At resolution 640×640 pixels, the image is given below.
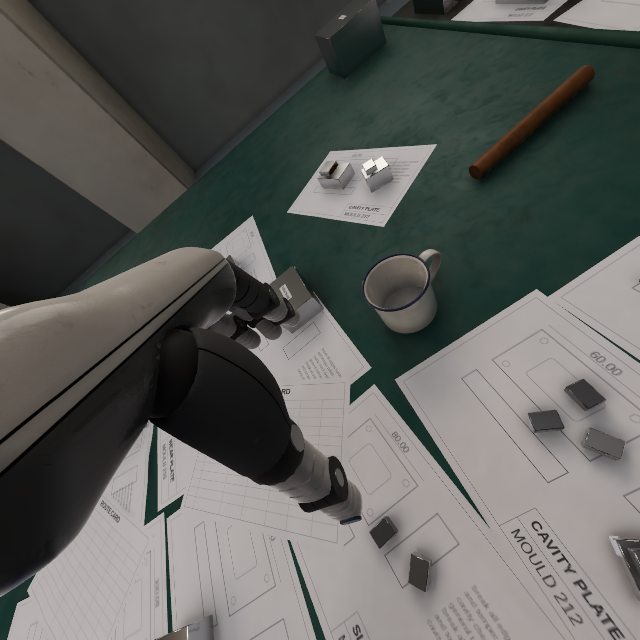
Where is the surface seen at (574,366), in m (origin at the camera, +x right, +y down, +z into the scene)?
(0.271, 0.049, 0.299)

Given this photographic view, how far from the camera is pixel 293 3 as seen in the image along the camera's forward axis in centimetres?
148.6

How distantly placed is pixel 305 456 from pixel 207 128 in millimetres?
2151

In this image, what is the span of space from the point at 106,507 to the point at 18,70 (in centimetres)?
163.8

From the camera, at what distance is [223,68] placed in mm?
1574

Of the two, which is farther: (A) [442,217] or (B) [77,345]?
(A) [442,217]

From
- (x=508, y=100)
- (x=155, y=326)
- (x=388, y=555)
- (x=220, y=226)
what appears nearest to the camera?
(x=155, y=326)

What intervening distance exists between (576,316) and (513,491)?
204 mm

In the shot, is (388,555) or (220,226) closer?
(388,555)

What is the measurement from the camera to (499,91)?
0.540 meters

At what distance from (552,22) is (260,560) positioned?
111.0cm

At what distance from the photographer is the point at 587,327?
0.308 meters

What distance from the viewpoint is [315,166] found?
2.465ft

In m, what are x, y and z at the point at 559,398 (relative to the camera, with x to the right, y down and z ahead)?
(0.250, 0.082, 0.293)

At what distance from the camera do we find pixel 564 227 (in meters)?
0.368

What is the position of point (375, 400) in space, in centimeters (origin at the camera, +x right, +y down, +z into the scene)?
(7.6, 11.1, 38.7)

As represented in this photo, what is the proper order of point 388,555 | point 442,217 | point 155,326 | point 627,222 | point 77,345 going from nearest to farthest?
1. point 77,345
2. point 155,326
3. point 388,555
4. point 627,222
5. point 442,217

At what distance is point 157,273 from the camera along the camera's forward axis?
10.8 centimetres

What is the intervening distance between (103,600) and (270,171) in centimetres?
102.6

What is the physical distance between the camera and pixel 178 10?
1.375 meters

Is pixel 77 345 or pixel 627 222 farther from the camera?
pixel 627 222

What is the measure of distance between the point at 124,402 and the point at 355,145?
79.0cm

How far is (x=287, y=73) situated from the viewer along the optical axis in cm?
168.2
